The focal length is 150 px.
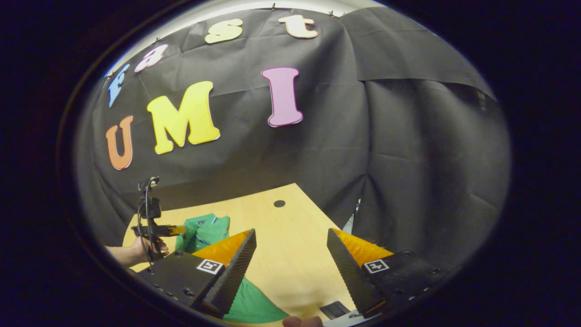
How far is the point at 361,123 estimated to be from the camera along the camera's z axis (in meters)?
0.587

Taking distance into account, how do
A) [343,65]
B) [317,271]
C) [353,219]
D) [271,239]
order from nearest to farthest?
1. [317,271]
2. [271,239]
3. [343,65]
4. [353,219]

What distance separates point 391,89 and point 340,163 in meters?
0.463

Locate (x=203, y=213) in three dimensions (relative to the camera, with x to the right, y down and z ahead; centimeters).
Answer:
(-43.1, 27.2, 57.9)

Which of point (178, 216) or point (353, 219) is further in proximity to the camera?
point (353, 219)

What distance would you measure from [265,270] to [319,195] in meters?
0.525

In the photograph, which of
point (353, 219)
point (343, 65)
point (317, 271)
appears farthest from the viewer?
point (353, 219)

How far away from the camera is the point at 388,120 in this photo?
465 mm

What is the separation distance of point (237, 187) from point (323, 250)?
51.1 centimetres

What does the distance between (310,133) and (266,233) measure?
51.8 centimetres

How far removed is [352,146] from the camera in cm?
63.2

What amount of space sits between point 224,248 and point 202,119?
586 mm

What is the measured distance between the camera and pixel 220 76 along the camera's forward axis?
460mm

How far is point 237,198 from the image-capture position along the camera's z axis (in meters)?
0.693

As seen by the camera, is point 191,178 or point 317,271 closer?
point 317,271

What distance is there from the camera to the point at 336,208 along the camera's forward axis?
0.782 metres

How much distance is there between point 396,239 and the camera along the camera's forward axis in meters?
0.474

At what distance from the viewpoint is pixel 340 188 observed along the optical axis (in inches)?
27.81

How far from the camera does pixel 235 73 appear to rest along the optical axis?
474 mm

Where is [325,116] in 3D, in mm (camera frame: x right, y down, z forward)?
(164, -248, 629)

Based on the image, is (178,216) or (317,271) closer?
(317,271)

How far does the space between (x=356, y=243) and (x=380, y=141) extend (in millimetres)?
576

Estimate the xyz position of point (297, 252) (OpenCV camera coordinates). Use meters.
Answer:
(0.020, 0.308, 0.363)
